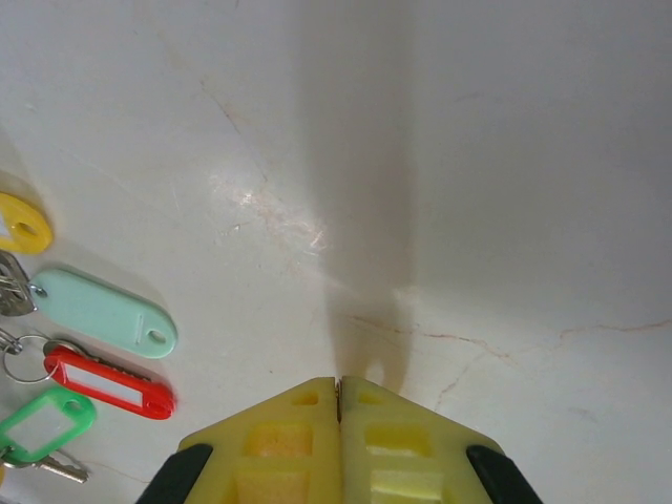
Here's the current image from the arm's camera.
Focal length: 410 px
(1) Measure the straight-line distance from the surface at (618, 123) to the surface at (438, 246). [metres] Roughly is fine.
Solution: 0.04
(2) How far does the surface at (573, 318) lie from the point of view of this shot (metres)? Roughly is fine.
Solution: 0.10
(3) closer one? the surface at (438, 246) / the surface at (618, 123)
Solution: surface at (618, 123)
